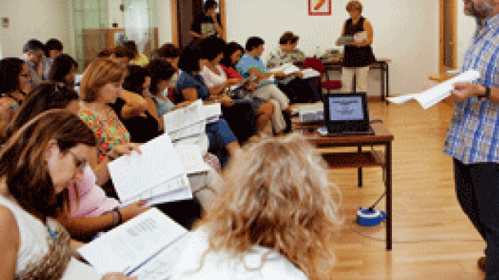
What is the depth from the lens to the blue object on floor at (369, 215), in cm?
354.7
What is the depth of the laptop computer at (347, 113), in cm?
311.7
